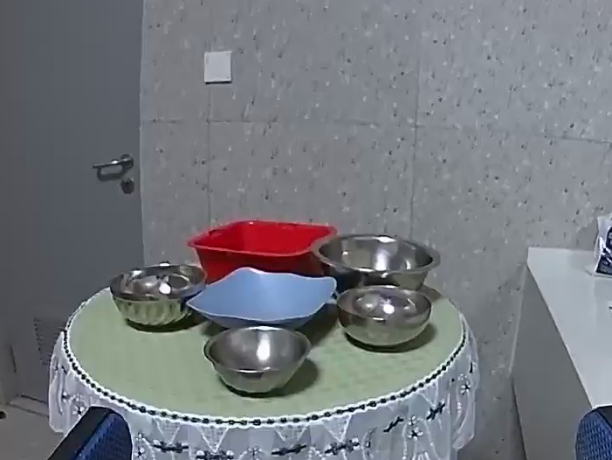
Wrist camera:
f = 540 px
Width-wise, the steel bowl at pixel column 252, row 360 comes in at 10.9 centimetres.
